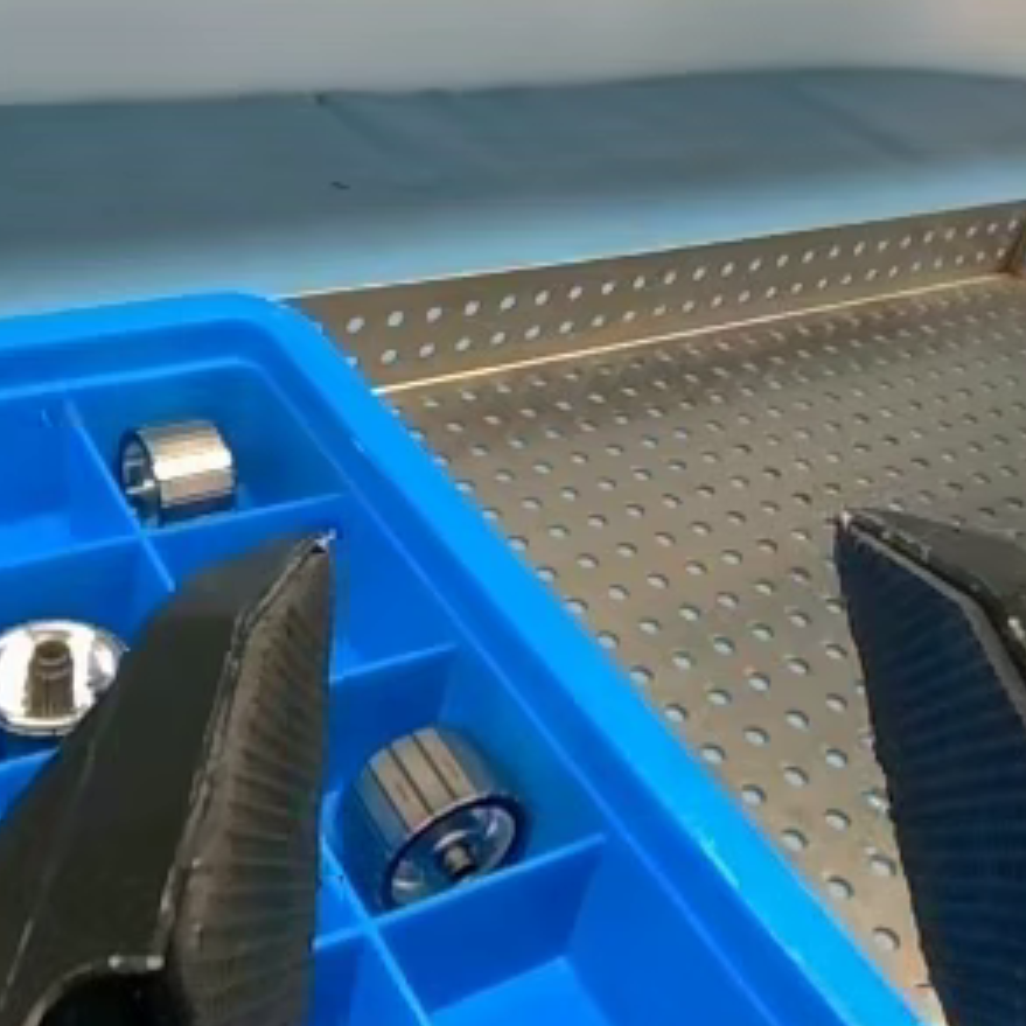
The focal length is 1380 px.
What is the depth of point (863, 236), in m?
0.595
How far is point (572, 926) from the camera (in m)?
0.281
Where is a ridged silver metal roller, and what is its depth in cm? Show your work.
Pixel: (180, 467)
Endpoints: (120, 481), (234, 458)
Apparent size = sqrt((234 - 120)^2 + (481 - 458)^2) = 116 px
Actual size: about 3.1 cm
Distance from the camera = focal length * actual size / apparent size = 1380 * 3.1 / 116 = 36.9 cm
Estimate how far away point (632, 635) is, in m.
0.389
